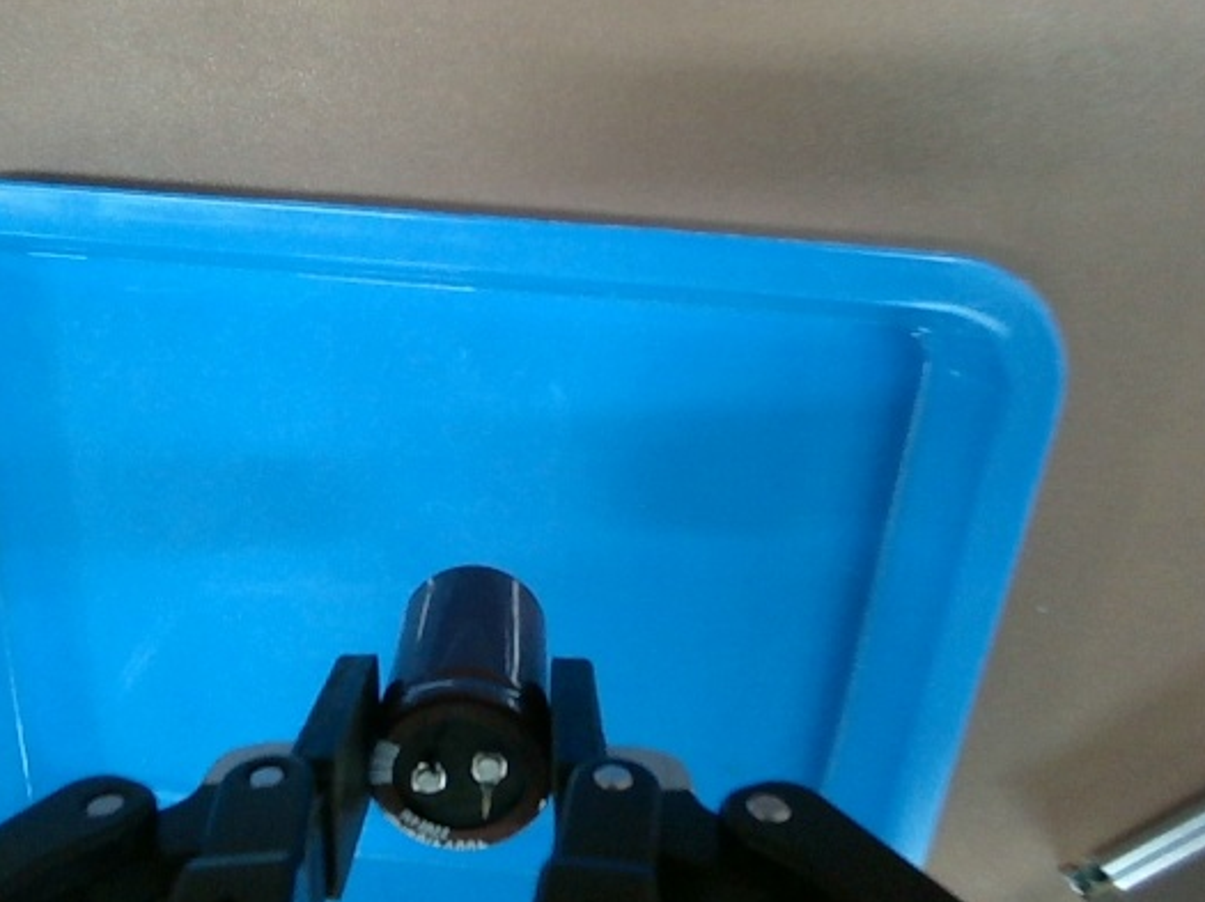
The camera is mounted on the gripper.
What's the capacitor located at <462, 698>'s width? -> 2.7 centimetres
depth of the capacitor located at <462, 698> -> 13.8 centimetres
